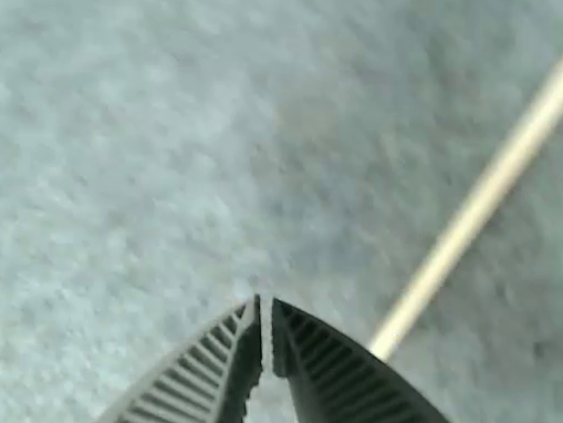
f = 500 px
### Could you estimate how far the loose chopstick at <501, 185> is from the camera? Answer in centimetres.
approximately 14.4 cm

### Okay, how far behind the point at <441, 38> does the point at <90, 249> sit? Answer in centimetres.
approximately 3.7 cm

### Is the point at <316, 280> less than 13 cm out from the lens? Write 1 for yes and 0 for no.
0

### closest to cam between the point at <246, 95> and the point at <513, 274>?
the point at <513, 274>

### Give the depth of the point at <439, 83> relative to the camera. Answer in centimetres.
approximately 15.2 cm

### the depth at the point at <426, 313>? Answer in centimetres.
approximately 14.8 cm

### Measure the point at <316, 280> to the loose chopstick at <501, 185>, straight line. Answer in centimetres.
approximately 6.3 cm

